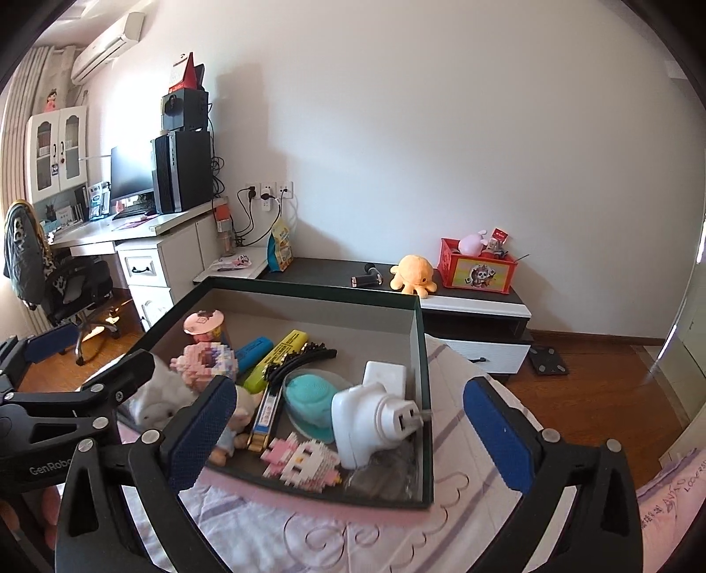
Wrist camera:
If I'm looking through this camera, how far away is the spot at <253, 463>? Tell me briefly.
The spot at <253, 463> is at a depth of 17.6 cm.
camera to the spot at <259, 234> distance pls
Tell me briefly.
The estimated depth of the spot at <259, 234> from the camera is 132.5 cm.
Need depth of the spot at <571, 245> from the camera. Tell me briefly.
The spot at <571, 245> appears at a camera distance of 113.5 cm.
